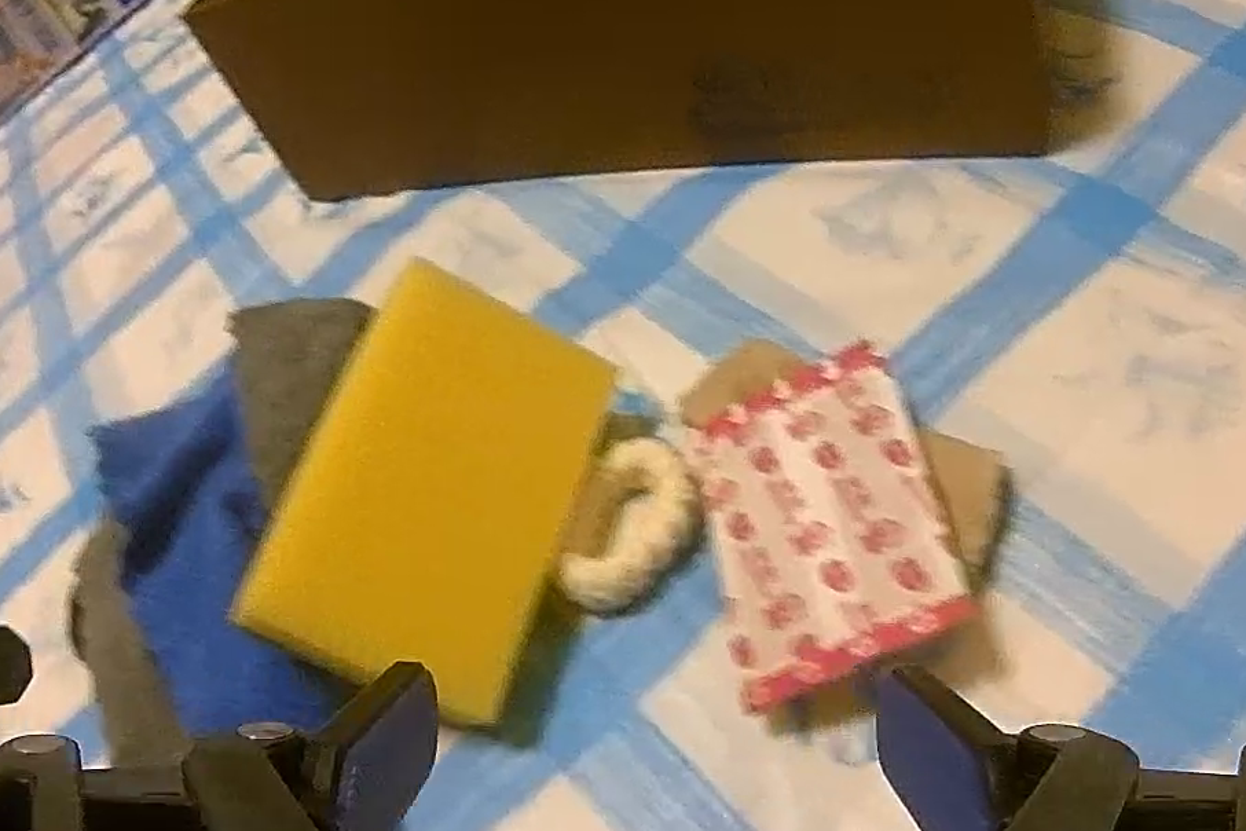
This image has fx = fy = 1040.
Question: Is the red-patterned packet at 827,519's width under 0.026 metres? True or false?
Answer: false

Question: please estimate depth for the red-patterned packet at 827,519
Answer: approx. 0.246 metres

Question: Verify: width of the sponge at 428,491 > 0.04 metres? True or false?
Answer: true

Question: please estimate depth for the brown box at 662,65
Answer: approx. 0.346 metres

